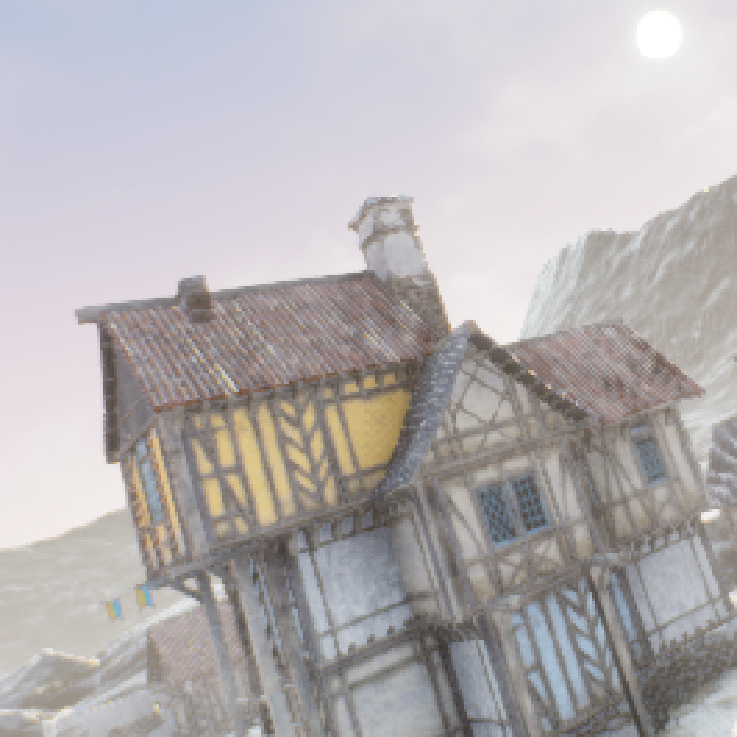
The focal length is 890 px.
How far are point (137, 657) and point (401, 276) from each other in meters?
49.5

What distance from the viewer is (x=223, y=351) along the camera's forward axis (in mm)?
21251

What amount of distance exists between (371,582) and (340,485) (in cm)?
234

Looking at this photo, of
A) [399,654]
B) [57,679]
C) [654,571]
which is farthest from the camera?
[57,679]

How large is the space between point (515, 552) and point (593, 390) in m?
5.82

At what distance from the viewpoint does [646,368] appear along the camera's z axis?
24.6m

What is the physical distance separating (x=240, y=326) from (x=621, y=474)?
1016 cm

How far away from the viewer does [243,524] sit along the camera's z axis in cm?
1965

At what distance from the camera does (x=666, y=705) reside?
69.8ft

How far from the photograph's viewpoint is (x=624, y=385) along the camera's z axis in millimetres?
23801

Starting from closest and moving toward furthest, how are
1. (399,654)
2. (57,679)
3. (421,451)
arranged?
(421,451) < (399,654) < (57,679)

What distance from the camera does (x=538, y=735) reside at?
60.6 ft

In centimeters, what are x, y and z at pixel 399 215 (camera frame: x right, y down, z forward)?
(99, -425, 2498)

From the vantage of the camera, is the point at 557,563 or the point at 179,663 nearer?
the point at 557,563

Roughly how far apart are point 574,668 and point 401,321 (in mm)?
9349

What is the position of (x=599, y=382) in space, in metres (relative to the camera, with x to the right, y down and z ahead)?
(6.41, 0.43, 23.90)

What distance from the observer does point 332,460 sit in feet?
68.2

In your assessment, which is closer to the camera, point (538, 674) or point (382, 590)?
point (538, 674)

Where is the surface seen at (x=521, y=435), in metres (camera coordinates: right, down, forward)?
(3.65, 1.57, 20.64)

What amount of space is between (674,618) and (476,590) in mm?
6750

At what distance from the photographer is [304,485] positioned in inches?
803

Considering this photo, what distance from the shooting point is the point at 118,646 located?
70.6 meters

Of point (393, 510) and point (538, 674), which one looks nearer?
point (538, 674)
